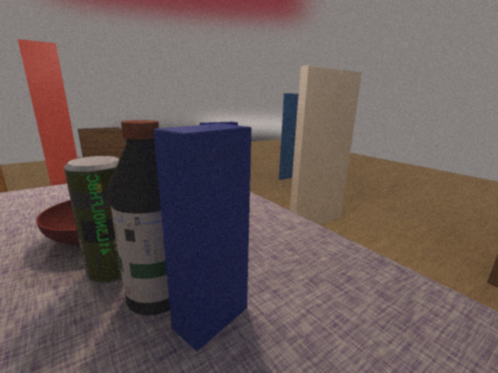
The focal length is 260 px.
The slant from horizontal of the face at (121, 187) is 62°.
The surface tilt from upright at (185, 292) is 0°.
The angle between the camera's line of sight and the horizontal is 18°.
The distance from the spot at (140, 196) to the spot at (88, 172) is 0.08 m.
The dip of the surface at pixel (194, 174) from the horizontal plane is 90°.
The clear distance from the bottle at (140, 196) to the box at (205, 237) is 0.02 m.
